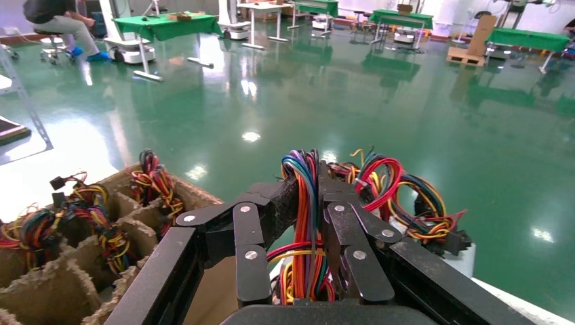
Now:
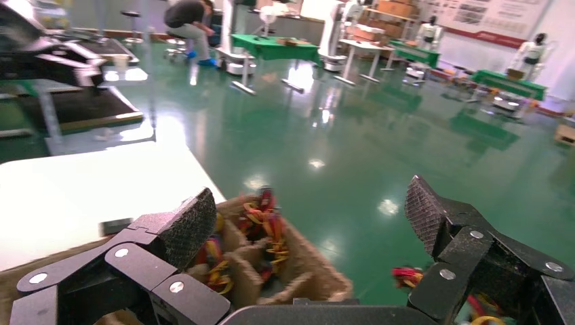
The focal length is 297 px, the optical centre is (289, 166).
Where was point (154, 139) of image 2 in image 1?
[49, 149]
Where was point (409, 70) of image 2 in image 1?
[314, 24]
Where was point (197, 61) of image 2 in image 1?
[86, 58]
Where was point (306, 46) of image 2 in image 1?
[202, 17]
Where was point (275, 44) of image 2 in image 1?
[167, 21]
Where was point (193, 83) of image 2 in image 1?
[89, 83]
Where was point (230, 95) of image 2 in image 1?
[136, 87]
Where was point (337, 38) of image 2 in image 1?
[234, 3]
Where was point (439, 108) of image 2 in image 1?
[350, 55]
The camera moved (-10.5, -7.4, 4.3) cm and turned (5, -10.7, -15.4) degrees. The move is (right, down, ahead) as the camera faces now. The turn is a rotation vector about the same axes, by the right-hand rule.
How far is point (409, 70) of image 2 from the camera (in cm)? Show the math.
Match in image 1: (314, 24)
Lens distortion: small
Corrected for the turn = (314, 24) rotated by (-5, 10.7, 15.4) degrees = (403, 68)
Shift in x = 403 − 409 = -6 px, too small to triangulate
Depth by eye ≈ 612.8 cm
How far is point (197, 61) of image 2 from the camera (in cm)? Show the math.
Match in image 1: (86, 58)
Lens distortion: small
Corrected for the turn = (86, 58) rotated by (-5, 10.7, 15.4) degrees = (190, 58)
Shift in x = 190 − 197 = -7 px, too small to triangulate
Depth by eye ≈ 437.7 cm
